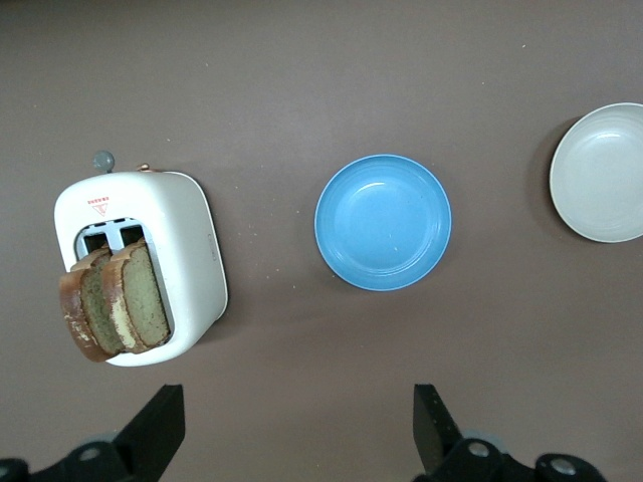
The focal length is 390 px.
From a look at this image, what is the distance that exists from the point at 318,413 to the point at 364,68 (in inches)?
21.09

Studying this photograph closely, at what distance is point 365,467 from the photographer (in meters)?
0.645

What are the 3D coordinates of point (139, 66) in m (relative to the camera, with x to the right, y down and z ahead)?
(-0.265, -0.255, 0.552)

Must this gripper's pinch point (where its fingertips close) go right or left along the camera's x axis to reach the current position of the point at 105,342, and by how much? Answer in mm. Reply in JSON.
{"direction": "left", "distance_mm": 211}

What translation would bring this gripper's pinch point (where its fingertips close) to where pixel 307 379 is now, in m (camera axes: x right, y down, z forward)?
(-0.016, 0.152, 0.458)

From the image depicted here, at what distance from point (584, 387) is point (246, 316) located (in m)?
0.556

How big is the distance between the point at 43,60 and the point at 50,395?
1.683 ft

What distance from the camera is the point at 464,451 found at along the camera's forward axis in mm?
103

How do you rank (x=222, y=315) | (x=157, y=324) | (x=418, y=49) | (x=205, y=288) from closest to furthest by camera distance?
1. (x=157, y=324)
2. (x=205, y=288)
3. (x=418, y=49)
4. (x=222, y=315)

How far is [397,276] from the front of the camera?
1.923 ft

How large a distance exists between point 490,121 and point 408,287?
10.82 inches

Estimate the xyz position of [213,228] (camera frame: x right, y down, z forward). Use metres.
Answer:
(-0.162, -0.024, 0.569)

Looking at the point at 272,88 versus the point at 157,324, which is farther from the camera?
the point at 272,88

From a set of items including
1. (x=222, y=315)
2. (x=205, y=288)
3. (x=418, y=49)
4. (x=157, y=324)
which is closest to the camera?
(x=157, y=324)

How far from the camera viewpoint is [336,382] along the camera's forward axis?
0.623 m

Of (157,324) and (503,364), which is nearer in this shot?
(157,324)

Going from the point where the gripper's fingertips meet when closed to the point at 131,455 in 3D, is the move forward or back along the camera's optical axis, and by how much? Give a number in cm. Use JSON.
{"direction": "back", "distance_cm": 5.2}

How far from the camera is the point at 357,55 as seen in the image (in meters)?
0.552

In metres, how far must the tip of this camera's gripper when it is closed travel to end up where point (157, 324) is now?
0.312

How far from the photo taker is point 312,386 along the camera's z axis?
624 mm

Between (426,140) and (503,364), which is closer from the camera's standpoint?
(426,140)

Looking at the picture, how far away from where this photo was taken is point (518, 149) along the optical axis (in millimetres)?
573

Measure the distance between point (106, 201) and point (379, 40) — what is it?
0.418 meters

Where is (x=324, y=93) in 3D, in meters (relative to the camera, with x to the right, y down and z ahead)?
(-0.001, -0.218, 0.560)

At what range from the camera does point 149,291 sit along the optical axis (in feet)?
1.378

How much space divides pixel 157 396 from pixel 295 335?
18.94 inches

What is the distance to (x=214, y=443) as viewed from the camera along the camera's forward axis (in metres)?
0.638
